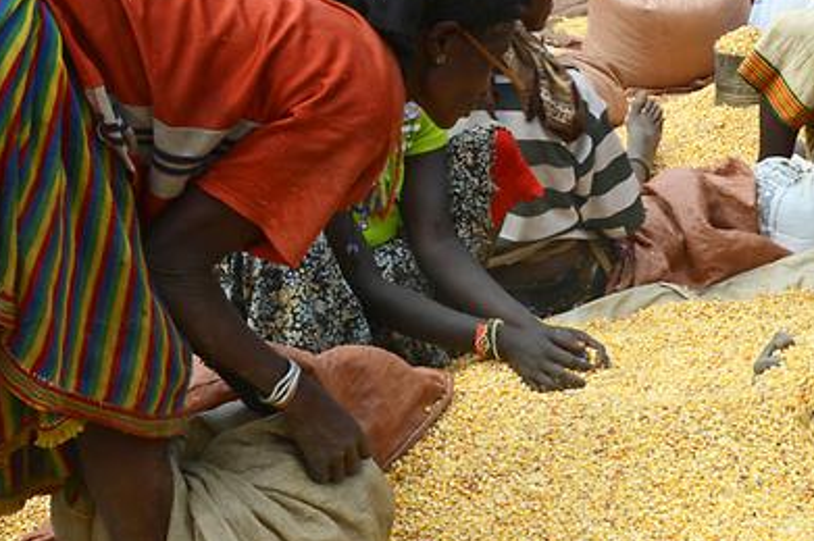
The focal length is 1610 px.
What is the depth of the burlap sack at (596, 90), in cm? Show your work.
Edge pixels: (559, 51), (622, 126)
Actual size: about 30.0 cm
Size in the image = sqrt((622 - 559)^2 + (126 - 51)^2) = 98 px
Distance = focal length * actual size / size in the image = 1610 * 30.0 / 98 = 492.9 cm
